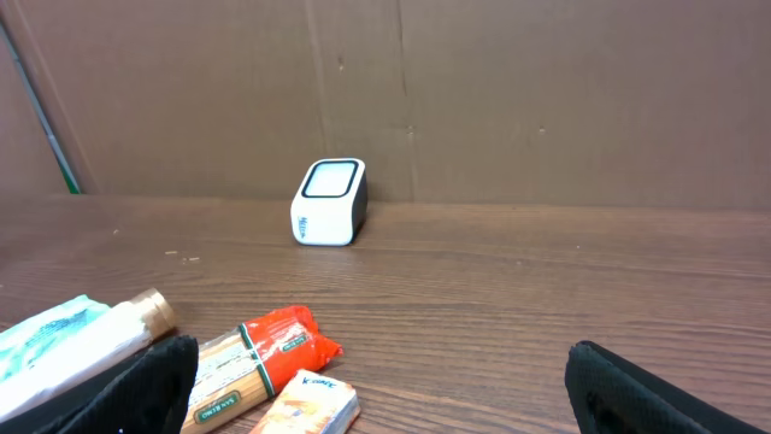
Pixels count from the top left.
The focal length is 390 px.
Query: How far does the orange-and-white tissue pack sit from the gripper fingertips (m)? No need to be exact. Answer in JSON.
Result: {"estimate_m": 0.21}
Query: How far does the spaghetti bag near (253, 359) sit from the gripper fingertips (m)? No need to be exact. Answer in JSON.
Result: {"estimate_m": 0.25}
